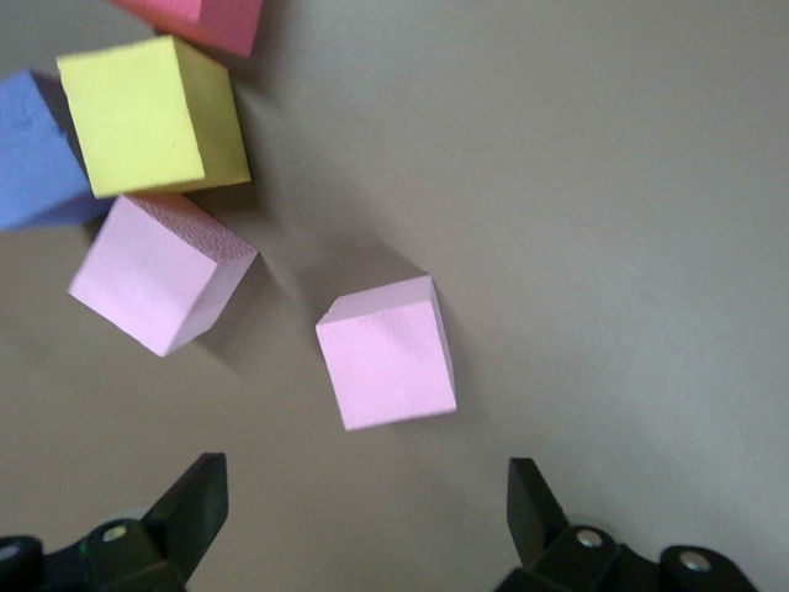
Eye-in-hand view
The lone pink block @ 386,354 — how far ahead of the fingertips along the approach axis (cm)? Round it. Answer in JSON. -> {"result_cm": 7}
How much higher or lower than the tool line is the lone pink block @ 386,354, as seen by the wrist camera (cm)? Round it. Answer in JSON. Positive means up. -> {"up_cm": 3}
